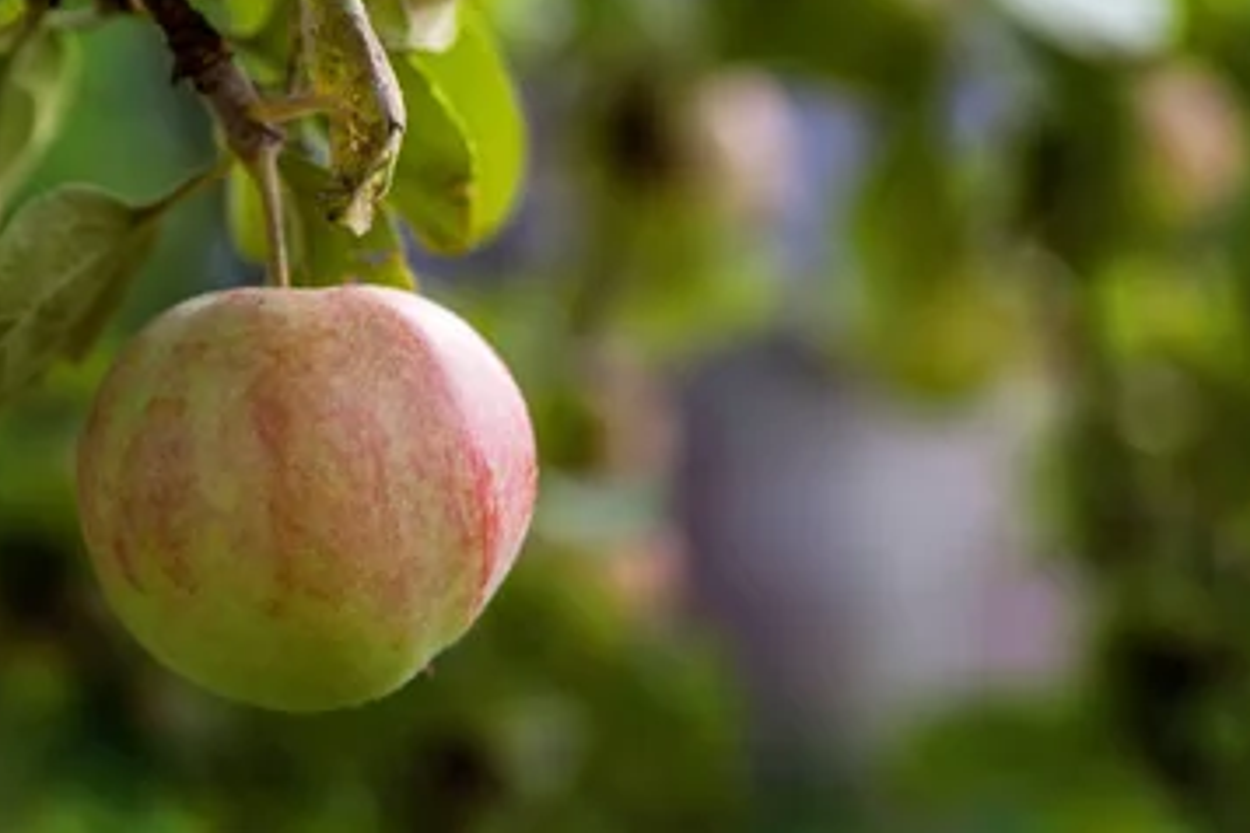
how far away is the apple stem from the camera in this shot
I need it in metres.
0.529 m
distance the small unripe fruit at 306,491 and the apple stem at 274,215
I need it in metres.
0.041 m
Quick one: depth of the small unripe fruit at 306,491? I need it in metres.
0.513 m
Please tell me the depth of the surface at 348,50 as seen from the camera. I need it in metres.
0.498 m
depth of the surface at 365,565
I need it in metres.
0.514 m
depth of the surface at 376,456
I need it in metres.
0.514 m
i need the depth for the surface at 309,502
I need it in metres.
0.513 m
